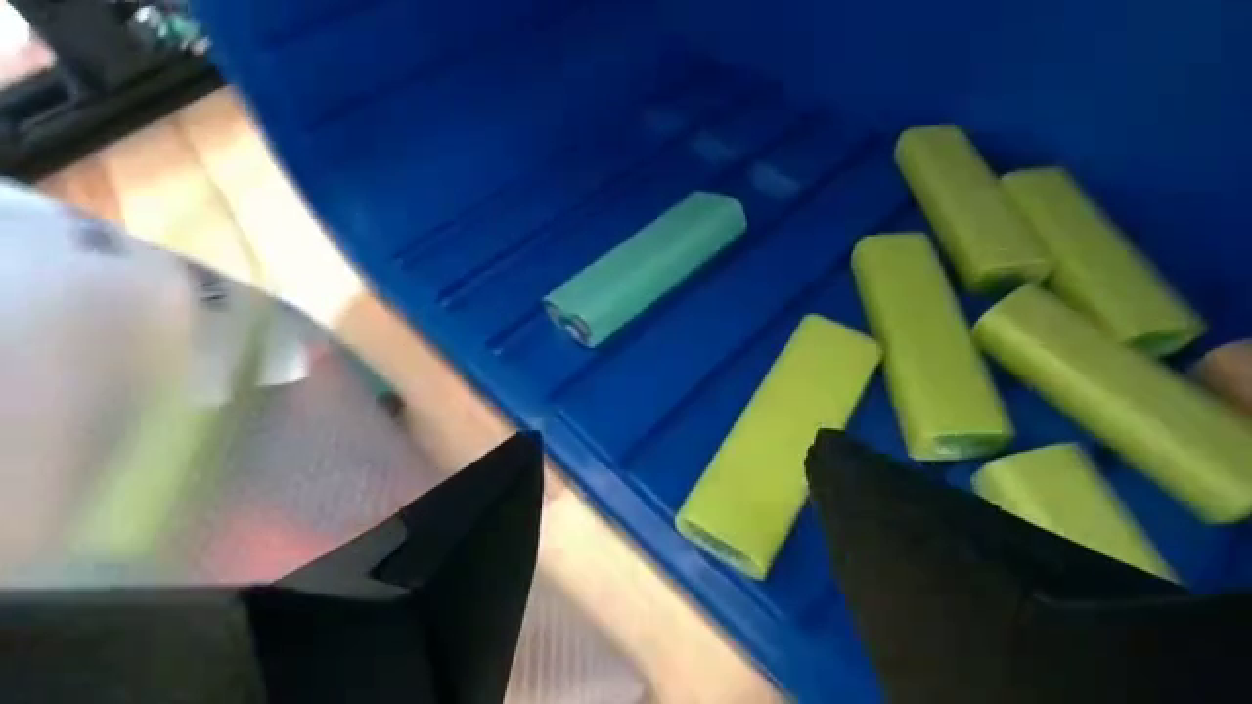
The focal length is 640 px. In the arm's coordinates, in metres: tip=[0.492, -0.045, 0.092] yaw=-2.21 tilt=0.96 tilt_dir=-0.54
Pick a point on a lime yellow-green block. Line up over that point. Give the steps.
Lime yellow-green block: at (746, 499)
Where the gripper would land: (705, 581)
Error right in the image ~ 0.013 m
Error up in the image ~ 0.020 m
Image right, in the arm's axes = (cos(yaw), sin(yaw)) = (cos(-2.21), sin(-2.21)) = (-0.597, -0.803)
Image up, in the arm's axes = (-sin(yaw), cos(yaw)) = (0.803, -0.597)
Move = error right * image right + error up * image up = 0.013 * (-0.597, -0.803) + 0.020 * (0.803, -0.597) = (0.008, -0.022) m
Target = tip + move = (0.492, -0.045) + (0.008, -0.022) = (0.500, -0.067) m
Distance to move = sqrt(0.008**2 + (-0.022)**2) = 0.023 m
Lined up already (within 0.02 m)? 0.023 >= 0.02, so no
